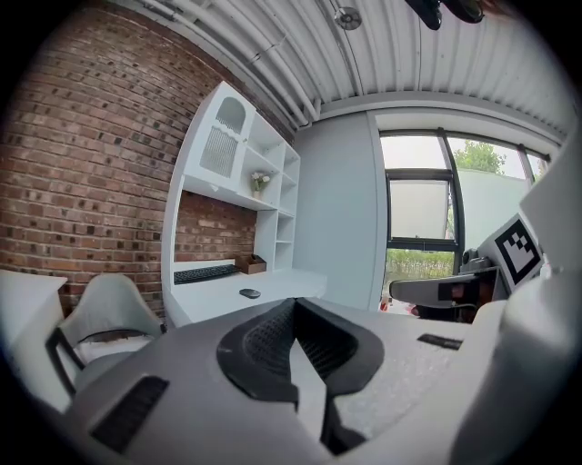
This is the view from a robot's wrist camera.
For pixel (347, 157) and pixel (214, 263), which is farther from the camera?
The more distant is pixel (347, 157).
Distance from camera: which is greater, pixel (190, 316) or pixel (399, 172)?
Pixel (399, 172) is the more distant one.
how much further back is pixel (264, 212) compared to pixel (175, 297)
Estimated 28.9 inches.
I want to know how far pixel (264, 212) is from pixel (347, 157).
My estimate is 45.4 inches.
